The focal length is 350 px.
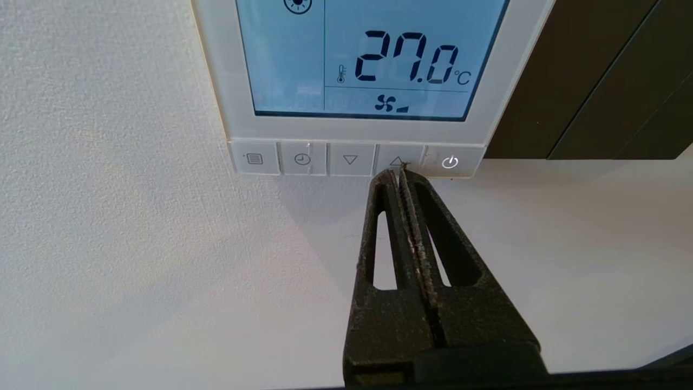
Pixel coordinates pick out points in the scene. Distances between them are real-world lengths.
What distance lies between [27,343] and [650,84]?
0.385m

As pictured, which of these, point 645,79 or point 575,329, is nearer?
point 645,79

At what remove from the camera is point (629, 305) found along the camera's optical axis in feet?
0.894

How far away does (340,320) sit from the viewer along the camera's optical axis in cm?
25.7

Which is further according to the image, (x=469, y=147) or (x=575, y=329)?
(x=575, y=329)

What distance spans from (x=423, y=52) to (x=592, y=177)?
12.9 cm

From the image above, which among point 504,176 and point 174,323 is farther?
point 174,323

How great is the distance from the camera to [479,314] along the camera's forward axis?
0.250 ft

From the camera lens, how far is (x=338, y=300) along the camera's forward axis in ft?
0.779

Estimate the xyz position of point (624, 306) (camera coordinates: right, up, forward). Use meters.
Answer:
(0.217, -0.087, 0.272)

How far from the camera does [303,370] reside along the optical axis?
322mm

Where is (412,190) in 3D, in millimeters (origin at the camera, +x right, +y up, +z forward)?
(20, 2, 112)

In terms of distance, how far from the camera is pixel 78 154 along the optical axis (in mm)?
142

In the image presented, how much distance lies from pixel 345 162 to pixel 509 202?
0.104 meters

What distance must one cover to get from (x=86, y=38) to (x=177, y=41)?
0.029 m

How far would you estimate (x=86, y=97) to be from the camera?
0.126 metres

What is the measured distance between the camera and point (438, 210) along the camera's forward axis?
0.107 metres

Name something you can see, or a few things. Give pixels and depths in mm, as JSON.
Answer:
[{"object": "up-arrow button", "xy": [397, 160], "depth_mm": 117}]
